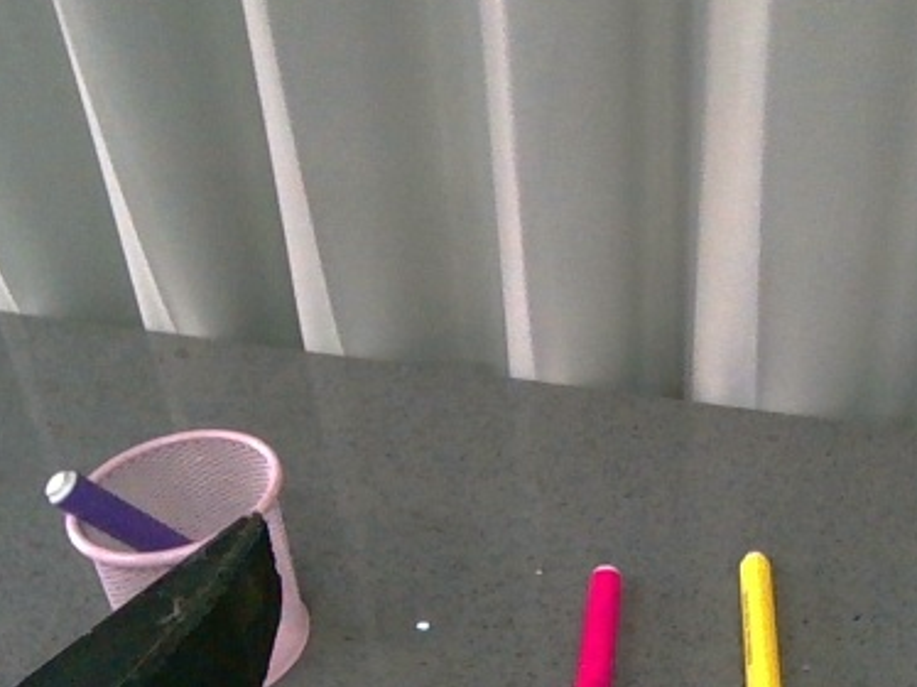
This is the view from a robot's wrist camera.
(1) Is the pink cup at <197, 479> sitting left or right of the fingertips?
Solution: left
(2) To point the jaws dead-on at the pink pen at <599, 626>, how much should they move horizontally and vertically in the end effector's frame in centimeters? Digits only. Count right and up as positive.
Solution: +0.0, -28.9
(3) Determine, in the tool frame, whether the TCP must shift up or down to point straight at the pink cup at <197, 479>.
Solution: down
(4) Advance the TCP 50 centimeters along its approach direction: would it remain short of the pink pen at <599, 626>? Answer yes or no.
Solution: no
